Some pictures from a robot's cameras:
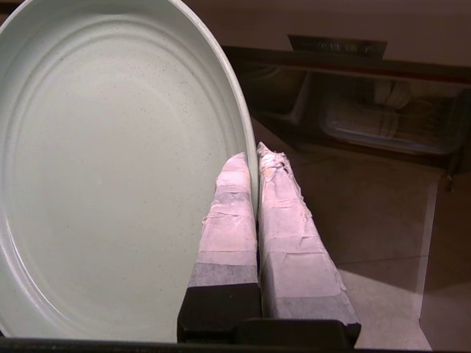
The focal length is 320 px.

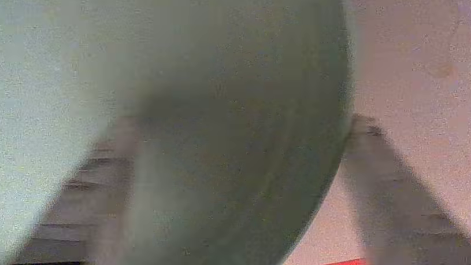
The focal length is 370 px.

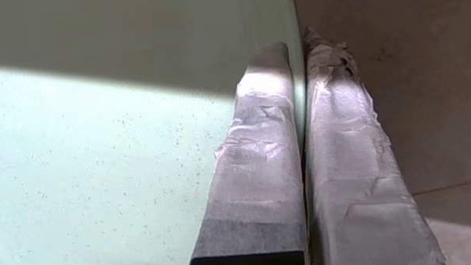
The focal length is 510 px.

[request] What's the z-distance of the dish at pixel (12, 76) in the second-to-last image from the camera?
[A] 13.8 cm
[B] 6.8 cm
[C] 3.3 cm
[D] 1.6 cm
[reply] [A] 13.8 cm
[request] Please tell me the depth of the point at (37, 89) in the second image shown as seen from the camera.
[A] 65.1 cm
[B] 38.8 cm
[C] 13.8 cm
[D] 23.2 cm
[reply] [C] 13.8 cm
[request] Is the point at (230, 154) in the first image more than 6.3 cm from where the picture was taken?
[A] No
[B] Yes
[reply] [B] Yes
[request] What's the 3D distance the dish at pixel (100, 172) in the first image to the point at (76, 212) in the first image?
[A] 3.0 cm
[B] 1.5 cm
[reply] [A] 3.0 cm
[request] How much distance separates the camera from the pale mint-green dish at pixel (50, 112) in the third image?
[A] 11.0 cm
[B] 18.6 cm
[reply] [B] 18.6 cm
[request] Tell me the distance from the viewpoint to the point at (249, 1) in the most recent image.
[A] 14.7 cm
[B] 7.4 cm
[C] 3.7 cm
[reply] [A] 14.7 cm
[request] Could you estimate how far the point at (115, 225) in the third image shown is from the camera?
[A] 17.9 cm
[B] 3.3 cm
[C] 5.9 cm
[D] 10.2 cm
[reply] [A] 17.9 cm
